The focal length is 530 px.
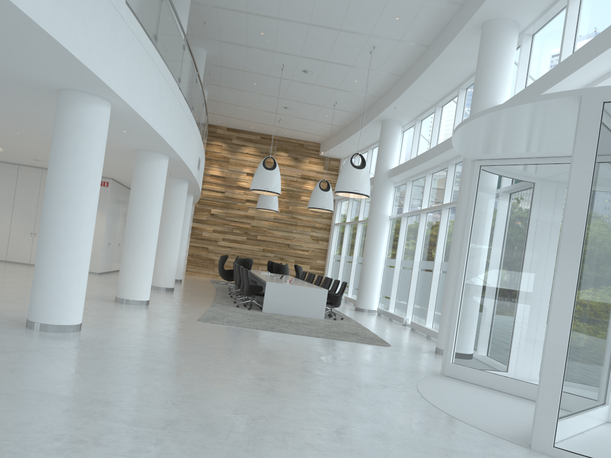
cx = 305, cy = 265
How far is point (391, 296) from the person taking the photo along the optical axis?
16.1 metres

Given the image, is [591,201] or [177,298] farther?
[177,298]

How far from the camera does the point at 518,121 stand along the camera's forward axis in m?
5.58

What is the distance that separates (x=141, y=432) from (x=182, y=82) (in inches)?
318

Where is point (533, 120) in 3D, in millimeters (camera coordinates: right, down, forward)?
(2360, -1499, 5472)

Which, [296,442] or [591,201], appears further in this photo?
[591,201]

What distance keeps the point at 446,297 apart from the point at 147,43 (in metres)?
6.51

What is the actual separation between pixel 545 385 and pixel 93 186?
5.78m

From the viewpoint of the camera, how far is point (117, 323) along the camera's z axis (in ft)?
26.7

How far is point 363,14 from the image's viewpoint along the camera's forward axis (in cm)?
1119

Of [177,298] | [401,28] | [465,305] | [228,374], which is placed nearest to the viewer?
[228,374]

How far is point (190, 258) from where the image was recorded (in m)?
23.2

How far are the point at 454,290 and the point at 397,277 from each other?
850 centimetres

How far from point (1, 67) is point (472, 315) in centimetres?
672

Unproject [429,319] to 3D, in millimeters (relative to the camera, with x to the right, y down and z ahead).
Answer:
(3053, 1333, 12985)

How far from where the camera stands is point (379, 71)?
14298 millimetres

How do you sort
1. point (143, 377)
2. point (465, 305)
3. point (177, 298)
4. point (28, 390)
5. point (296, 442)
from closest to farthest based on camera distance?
point (296, 442) < point (28, 390) < point (143, 377) < point (465, 305) < point (177, 298)

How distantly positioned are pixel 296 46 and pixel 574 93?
9.96 meters

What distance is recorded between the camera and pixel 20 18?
181 inches

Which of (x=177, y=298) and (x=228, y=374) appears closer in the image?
(x=228, y=374)

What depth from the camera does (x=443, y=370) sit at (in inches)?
302

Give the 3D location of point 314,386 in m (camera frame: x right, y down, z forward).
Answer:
(0.10, 1.33, 5.86)

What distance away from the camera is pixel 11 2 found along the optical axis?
427 centimetres
